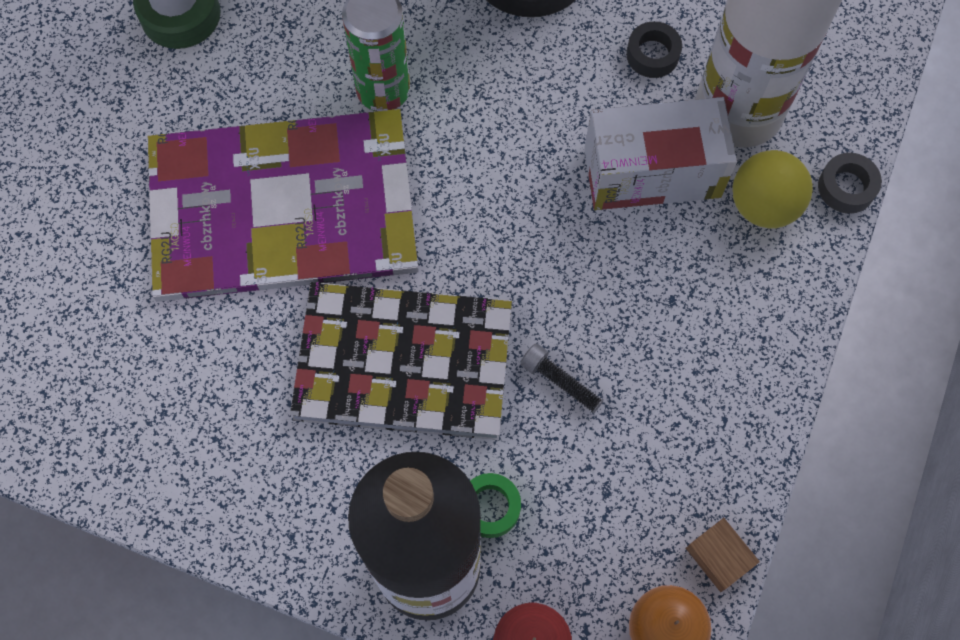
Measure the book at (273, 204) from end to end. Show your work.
Actual span ~ 24.1 cm
Endpoints: (150, 218), (409, 190)
Span in the image = sqrt((409 - 150)**2 + (218 - 190)**2) = 261 px
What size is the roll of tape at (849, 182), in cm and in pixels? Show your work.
Actual span ~ 5.8 cm
Endpoints: (836, 210), (863, 156)
Span in the image = sqrt((863 - 836)**2 + (210 - 156)**2) = 60 px
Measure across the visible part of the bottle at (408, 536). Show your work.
Actual span ~ 8.4 cm
Endpoints: (351, 536), (480, 536)
Span in the image = 480 - 351 = 129 px
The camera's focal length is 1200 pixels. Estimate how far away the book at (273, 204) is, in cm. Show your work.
Distance = focal length * actual span / span in the image = 1200 * 24.1 / 261 = 110.8 cm
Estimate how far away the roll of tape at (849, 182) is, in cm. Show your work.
Distance = focal length * actual span / span in the image = 1200 * 5.8 / 60 = 116.0 cm
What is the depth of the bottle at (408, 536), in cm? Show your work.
Distance = focal length * actual span / span in the image = 1200 * 8.4 / 129 = 78.1 cm
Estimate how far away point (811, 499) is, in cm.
169.6
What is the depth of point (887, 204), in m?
1.852
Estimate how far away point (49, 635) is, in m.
1.632
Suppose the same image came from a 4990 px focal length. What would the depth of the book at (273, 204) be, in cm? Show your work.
Distance = focal length * actual span / span in the image = 4990 * 24.1 / 261 = 460.8 cm
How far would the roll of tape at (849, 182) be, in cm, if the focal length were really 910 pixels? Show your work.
Distance = focal length * actual span / span in the image = 910 * 5.8 / 60 = 88.0 cm
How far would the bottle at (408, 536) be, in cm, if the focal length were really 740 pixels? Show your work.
Distance = focal length * actual span / span in the image = 740 * 8.4 / 129 = 48.2 cm
